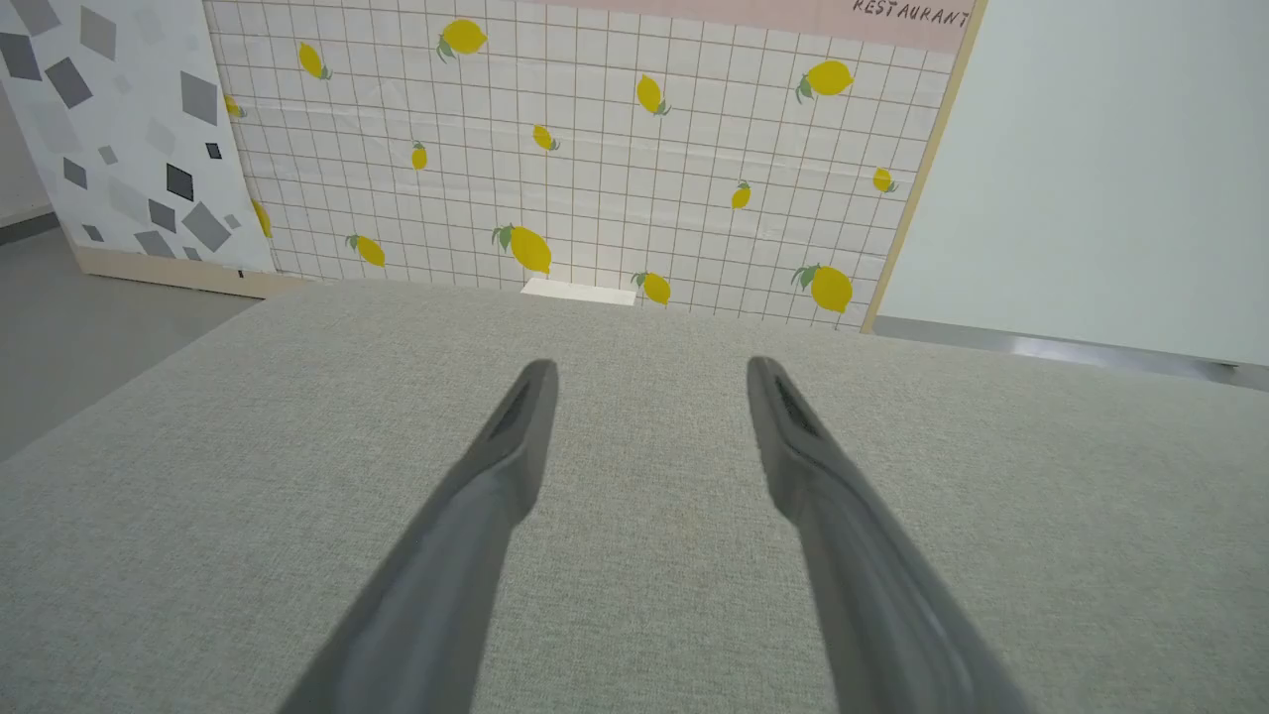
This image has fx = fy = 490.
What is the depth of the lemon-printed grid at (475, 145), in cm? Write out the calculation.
Real size ≈ 123.5 cm
Opposite edges: (235, 122), (909, 187)
Apparent size = √((909 - 235)² + (187 - 122)²) = 677 px
Distance = focal length × real size / apparent size = 490 × 123.5 / 677 = 89.4 cm
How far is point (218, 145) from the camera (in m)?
0.907
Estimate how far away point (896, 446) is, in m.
0.293
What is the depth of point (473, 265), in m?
0.989
